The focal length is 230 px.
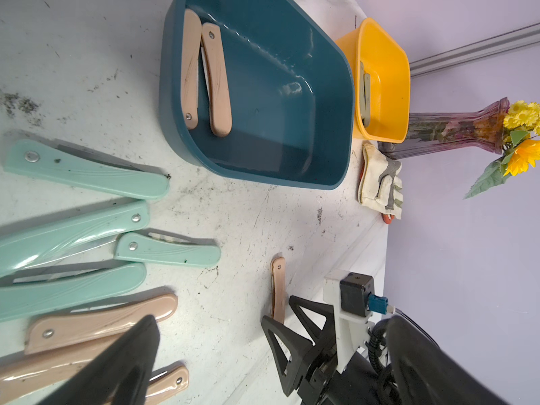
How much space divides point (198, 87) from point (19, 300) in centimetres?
20.2

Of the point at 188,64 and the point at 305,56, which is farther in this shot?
the point at 305,56

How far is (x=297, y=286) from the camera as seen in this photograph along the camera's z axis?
1.197ft

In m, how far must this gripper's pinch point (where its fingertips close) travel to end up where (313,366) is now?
0.190

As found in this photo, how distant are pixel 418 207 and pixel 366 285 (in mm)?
543

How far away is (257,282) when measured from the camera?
302mm

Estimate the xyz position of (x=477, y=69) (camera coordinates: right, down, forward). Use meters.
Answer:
(0.519, -0.314, 0.552)

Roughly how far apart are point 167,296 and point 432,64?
0.795 m

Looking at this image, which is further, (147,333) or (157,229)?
(157,229)

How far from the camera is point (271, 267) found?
31.9cm

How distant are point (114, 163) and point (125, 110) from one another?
41 mm

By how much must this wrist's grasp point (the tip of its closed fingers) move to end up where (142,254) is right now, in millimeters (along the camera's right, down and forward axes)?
(-111, -8, 101)

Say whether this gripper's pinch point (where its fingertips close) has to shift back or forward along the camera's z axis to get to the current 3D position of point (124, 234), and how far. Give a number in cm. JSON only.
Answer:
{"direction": "forward", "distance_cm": 9.3}

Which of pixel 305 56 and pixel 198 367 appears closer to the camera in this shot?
pixel 198 367

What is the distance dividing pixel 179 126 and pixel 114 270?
0.121m

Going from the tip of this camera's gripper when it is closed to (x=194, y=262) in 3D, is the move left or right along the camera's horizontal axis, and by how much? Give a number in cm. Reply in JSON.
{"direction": "left", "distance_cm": 7.8}

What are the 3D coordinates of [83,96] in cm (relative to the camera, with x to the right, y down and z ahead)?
(-13.7, -7.3, 16.9)

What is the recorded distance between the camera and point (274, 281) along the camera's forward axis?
0.321 m

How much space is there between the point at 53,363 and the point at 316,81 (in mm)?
386

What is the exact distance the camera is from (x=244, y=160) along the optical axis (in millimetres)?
268

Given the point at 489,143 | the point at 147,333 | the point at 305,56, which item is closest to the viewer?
the point at 147,333

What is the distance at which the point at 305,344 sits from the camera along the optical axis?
0.257 metres

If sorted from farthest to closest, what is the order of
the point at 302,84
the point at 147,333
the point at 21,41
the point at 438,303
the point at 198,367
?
1. the point at 438,303
2. the point at 302,84
3. the point at 198,367
4. the point at 21,41
5. the point at 147,333

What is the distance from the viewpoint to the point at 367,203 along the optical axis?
0.496m

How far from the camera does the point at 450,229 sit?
598 millimetres

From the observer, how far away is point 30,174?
0.487 ft

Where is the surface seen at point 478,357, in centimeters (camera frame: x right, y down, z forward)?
(52.9, 36.6, 56.6)
